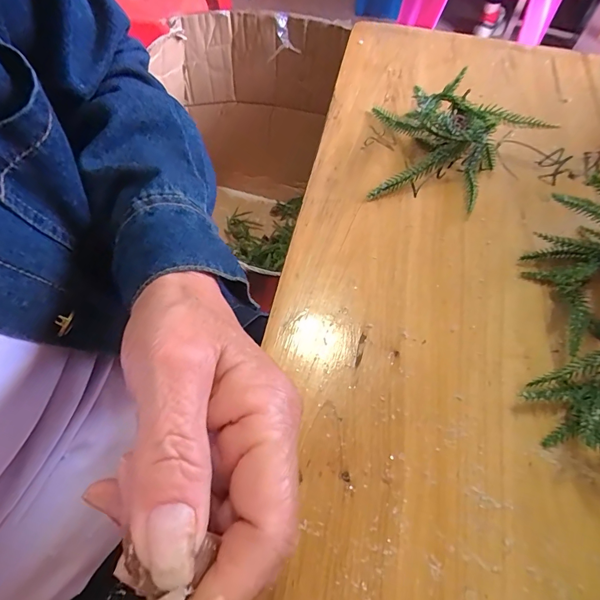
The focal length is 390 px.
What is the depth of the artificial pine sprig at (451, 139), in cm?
29.2
